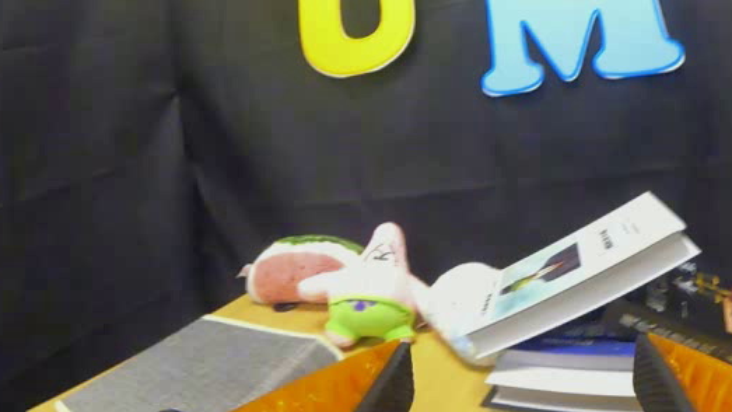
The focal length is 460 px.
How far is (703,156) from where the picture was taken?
1.996 ft

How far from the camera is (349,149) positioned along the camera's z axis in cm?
99.3

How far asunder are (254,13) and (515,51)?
70.6 cm

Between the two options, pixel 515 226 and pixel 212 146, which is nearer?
pixel 515 226

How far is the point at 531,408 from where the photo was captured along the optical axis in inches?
16.41

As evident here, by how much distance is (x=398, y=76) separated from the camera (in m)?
0.886

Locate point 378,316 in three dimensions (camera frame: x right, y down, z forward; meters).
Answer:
(0.011, 0.186, 0.674)

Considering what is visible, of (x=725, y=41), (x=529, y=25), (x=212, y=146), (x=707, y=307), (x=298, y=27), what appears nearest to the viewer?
(x=707, y=307)

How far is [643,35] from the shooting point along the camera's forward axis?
0.610 m

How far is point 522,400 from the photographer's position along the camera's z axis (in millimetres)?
422

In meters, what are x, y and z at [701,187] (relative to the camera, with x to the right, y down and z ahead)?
(0.559, -0.027, 0.624)

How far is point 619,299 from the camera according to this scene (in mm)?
376

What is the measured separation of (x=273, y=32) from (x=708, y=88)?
965 mm

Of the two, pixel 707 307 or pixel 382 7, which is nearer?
pixel 707 307

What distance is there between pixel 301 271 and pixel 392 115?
391 mm

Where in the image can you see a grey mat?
(189, 376)

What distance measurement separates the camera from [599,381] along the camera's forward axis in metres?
0.378

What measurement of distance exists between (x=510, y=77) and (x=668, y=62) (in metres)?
0.286
